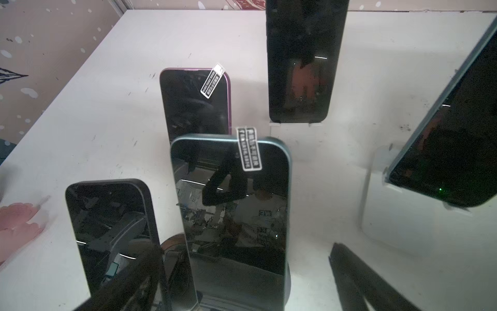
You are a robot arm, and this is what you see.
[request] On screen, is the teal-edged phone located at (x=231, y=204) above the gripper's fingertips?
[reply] Yes
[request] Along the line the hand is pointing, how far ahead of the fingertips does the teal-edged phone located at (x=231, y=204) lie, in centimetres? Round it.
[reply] 2 centimetres
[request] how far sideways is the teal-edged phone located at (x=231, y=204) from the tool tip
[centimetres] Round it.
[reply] Left 1 centimetre
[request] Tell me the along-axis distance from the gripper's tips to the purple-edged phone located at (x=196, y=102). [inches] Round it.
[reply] 4 inches
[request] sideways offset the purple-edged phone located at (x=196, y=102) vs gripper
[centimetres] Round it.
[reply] Left 5 centimetres
